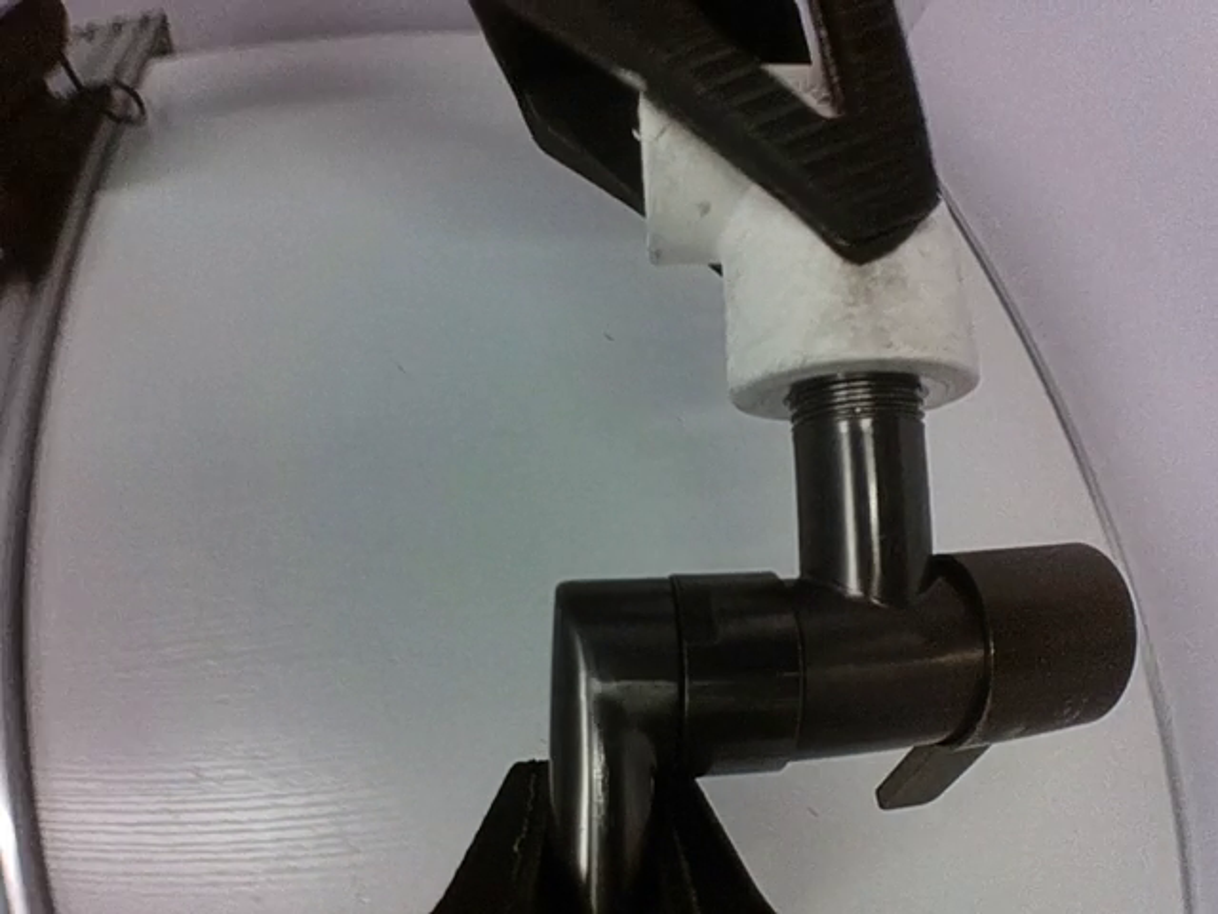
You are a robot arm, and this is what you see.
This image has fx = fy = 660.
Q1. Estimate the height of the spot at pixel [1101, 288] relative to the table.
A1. 8 cm

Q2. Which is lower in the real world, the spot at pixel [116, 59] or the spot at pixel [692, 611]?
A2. the spot at pixel [116, 59]

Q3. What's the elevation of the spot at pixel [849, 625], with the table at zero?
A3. 23 cm

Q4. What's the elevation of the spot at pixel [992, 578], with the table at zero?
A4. 23 cm

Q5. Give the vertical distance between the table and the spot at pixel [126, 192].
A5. 0 cm

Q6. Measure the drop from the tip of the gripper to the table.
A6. 19 cm

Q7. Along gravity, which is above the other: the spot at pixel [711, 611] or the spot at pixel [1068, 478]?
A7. the spot at pixel [711, 611]

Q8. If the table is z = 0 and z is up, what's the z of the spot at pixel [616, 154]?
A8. 21 cm

